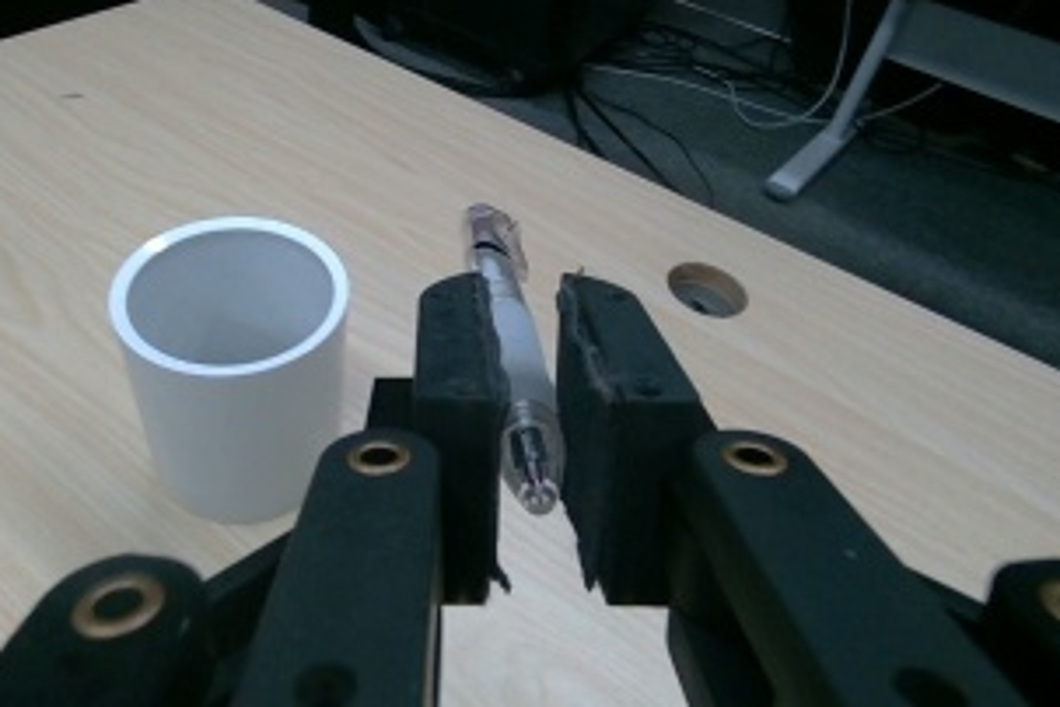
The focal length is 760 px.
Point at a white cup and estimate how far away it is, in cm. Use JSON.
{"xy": [229, 288], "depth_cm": 32.9}
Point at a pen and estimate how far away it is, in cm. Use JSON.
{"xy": [530, 432], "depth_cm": 8.7}
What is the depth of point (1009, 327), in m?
1.52
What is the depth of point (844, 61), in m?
2.02
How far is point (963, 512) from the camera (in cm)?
36.4
